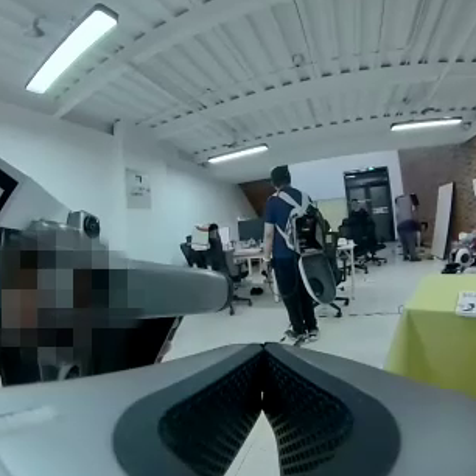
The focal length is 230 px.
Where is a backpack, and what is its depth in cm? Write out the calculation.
Location: (305, 221)
Edges: (301, 204), (301, 254)
Apparent size = 254 - 204 = 50 px
Actual size ~ 43.3 cm
Distance from the camera = focal length * actual size / apparent size = 230 * 43.3 / 50 = 199.2 cm
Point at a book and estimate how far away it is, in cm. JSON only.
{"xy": [475, 304], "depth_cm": 69.9}
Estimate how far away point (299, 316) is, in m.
2.15
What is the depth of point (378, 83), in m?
2.46
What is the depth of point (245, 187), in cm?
568.9
